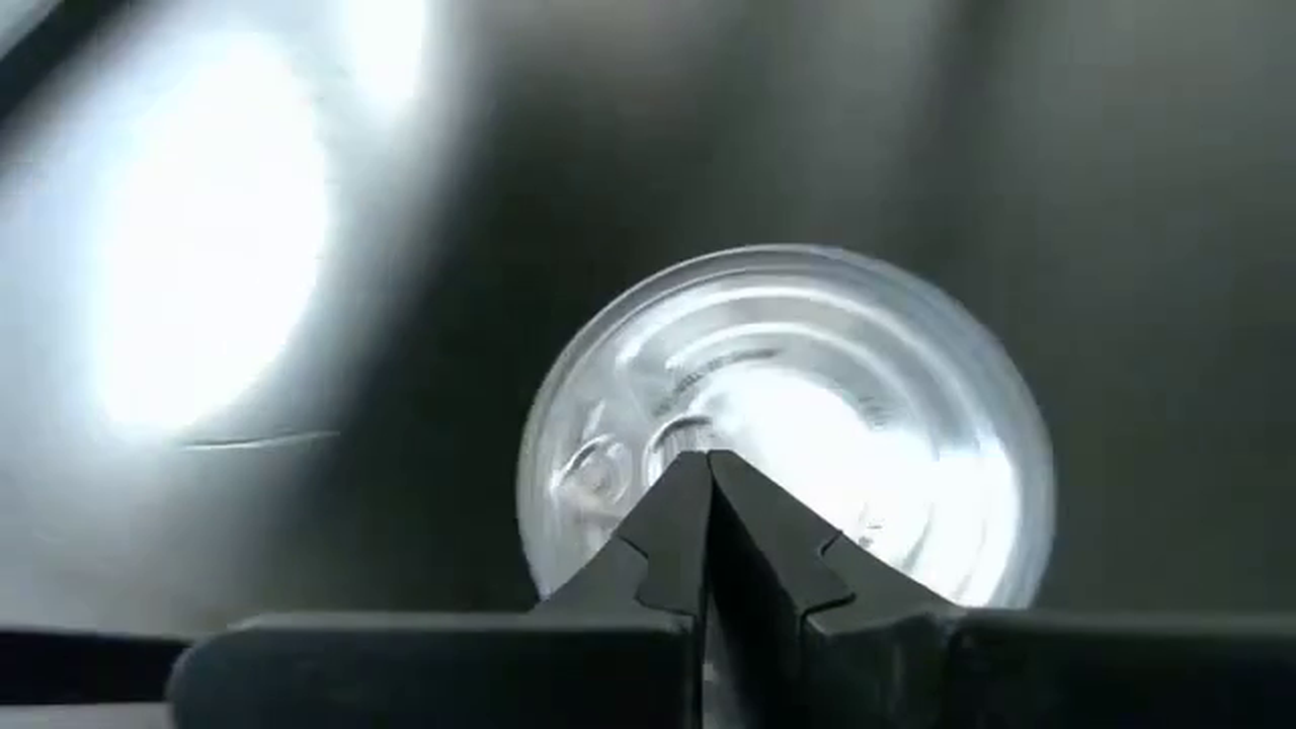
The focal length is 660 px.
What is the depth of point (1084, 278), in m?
0.146
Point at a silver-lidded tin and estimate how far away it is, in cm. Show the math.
Location: (924, 462)
Opposite edges: (528, 416), (1042, 429)
Apparent size = sqrt((1042 - 528)**2 + (429 - 416)**2) = 514 px
Real size ~ 11.1 cm
Distance = focal length * real size / apparent size = 660 * 11.1 / 514 = 14.3 cm
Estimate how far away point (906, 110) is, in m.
0.176
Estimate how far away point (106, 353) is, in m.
0.192
